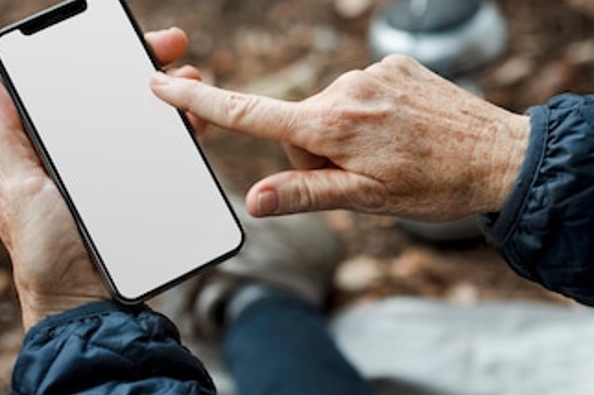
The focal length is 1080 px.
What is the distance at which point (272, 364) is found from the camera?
1.93 metres

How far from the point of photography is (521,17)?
333 cm

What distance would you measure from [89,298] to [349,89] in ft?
1.31

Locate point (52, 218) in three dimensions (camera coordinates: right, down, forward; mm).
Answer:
(-297, 26, 1316)

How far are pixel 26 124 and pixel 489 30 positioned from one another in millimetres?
1580

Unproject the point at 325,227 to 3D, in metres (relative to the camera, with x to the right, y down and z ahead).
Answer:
(0.07, 0.07, 2.45)

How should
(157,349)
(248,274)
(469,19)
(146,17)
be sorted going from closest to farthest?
(157,349)
(248,274)
(469,19)
(146,17)

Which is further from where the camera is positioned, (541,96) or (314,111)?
(541,96)

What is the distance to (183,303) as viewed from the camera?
7.27 ft

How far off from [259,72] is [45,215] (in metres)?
1.97

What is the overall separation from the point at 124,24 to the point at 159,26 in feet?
6.67

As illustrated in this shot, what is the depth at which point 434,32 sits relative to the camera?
2.67m

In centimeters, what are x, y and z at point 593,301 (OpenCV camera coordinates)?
(37, 13, 132)

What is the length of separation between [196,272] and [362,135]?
31cm

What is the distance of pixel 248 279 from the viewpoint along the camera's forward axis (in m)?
2.22

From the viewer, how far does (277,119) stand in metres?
1.29

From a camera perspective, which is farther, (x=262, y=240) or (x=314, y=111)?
(x=262, y=240)

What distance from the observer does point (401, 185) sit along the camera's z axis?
4.25ft

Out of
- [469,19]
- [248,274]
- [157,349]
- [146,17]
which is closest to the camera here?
[157,349]

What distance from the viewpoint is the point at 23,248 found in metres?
1.28

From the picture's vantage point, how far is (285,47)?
3328 mm

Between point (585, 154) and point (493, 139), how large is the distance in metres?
0.11

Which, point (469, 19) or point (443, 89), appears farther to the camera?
point (469, 19)
